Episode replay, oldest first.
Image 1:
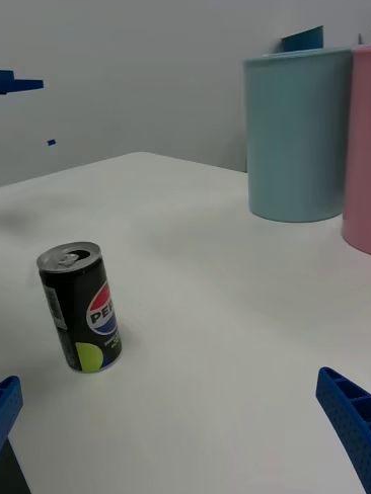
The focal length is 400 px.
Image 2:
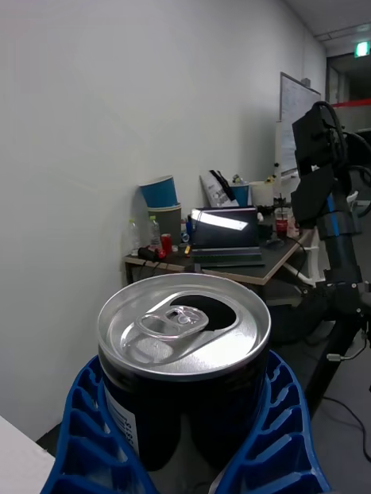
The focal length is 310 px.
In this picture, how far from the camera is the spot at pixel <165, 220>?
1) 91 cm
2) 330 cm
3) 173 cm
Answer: 3
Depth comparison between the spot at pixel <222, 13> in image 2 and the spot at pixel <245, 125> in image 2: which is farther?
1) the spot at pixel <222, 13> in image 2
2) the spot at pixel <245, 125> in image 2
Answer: 2
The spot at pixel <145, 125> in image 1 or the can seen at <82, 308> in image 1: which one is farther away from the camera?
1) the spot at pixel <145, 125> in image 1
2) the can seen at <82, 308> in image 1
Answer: 1
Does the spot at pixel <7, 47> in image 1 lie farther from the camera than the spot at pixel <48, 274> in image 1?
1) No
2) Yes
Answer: 2
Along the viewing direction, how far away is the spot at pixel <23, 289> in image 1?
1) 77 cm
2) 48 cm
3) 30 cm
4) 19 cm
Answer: 2
